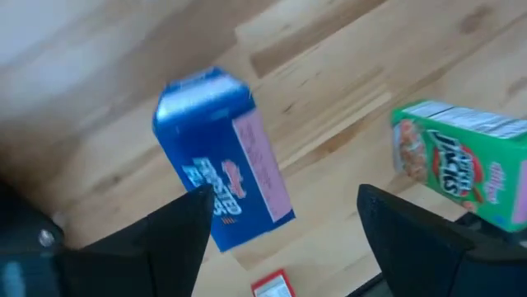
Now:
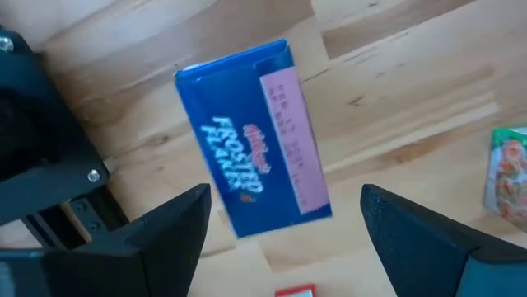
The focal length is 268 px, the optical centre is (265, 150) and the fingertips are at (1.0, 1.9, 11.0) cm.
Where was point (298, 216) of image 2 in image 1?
[271, 224]
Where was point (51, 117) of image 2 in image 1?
out of view
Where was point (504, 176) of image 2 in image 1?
[404, 146]
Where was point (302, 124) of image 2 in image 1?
[266, 152]
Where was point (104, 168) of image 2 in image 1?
[54, 225]
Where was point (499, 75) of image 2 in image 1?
[388, 70]
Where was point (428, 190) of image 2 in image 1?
[355, 168]
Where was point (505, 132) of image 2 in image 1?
[399, 113]
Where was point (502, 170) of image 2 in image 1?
[402, 142]
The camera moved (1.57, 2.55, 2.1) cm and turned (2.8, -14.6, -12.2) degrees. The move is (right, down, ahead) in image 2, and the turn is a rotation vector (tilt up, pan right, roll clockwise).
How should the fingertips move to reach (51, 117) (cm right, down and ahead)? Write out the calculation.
In image 1: out of view, so can't triangulate
Depth ≈ 20.0 cm
Right of the camera ≈ -16.2 cm
Down from the camera ≈ -2.5 cm
From the fingertips = (right, down, depth) - fingertips = (-16.2, -2.5, 20.0) - (1.0, 1.9, 11.0) = (-17.2, -4.4, 9.0) cm
Between the fingers? no
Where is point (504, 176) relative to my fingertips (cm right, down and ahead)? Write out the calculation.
In image 1: (404, 146)
Lens distortion: small
With the camera's turn undone = (404, 146) rotated by (-2.8, 14.6, 12.2) degrees = (502, 203)
Disparity in y = 203 - 176 = 27 px
Pixels from centre = 203 - 150 = 53 px
Depth = (focal length * move down - pixels from centre * move ahead) / disparity = (268 * 2.55 - 53 * 2.1) / 27 = (683.4 - 111.3) / 27 = 572.1 / 27 = 21.2 cm
Right of the camera ≈ 19.2 cm
Down from the camera ≈ 2.0 cm
From the fingertips = (right, down, depth) - fingertips = (19.2, 2.0, 21.2) - (1.0, 1.9, 11.0) = (18.2, 0.1, 10.2) cm
Between the fingers? no
